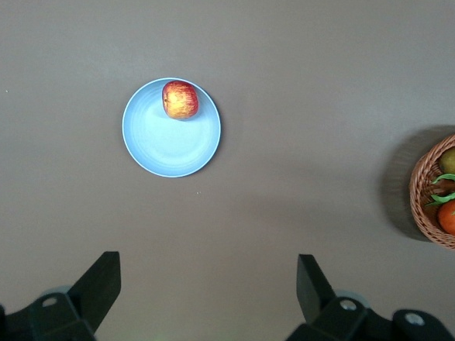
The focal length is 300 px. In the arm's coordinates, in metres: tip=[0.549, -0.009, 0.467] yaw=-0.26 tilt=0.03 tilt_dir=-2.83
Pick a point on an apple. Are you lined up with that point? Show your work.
Apple: pixel (180, 98)
Going straight down, the gripper lands at: (228, 164)
Error right in the image ≈ -0.085 m
Error up in the image ≈ 0.132 m
Image right, in the arm's axes = (cos(yaw), sin(yaw)) = (cos(-0.26), sin(-0.26)) = (0.966, -0.257)
Image up, in the arm's axes = (-sin(yaw), cos(yaw)) = (0.257, 0.966)
Move = error right · image right + error up · image up = -0.085 · (0.966, -0.257) + 0.132 · (0.257, 0.966) = (-0.048, 0.149) m
New position = tip + move = (0.549, -0.009) + (-0.048, 0.149) = (0.501, 0.140) m
Distance to move = √((-0.048)² + 0.149²) = 0.157 m
Lined up (within 0.02 m)? 0.157 ≥ 0.02, so no
